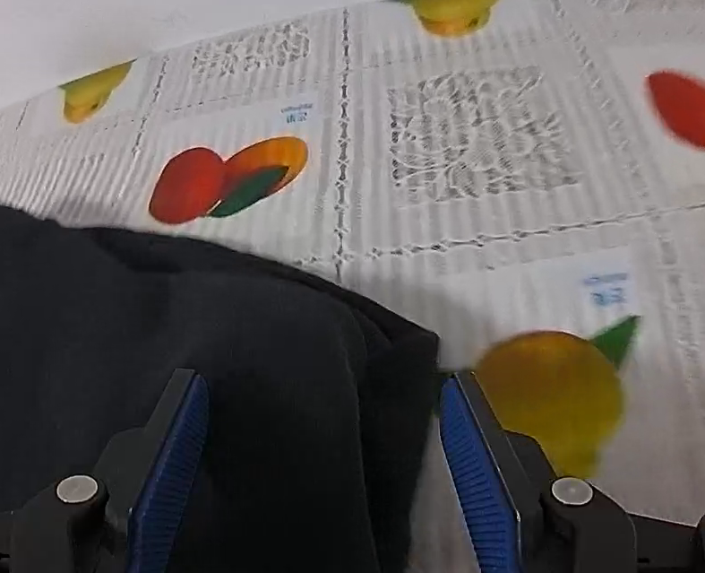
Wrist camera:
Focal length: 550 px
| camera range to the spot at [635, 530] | 75 mm |
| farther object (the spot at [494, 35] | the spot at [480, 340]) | the spot at [494, 35] |
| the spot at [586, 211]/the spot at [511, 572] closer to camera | the spot at [511, 572] |
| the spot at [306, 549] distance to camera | 124 mm |
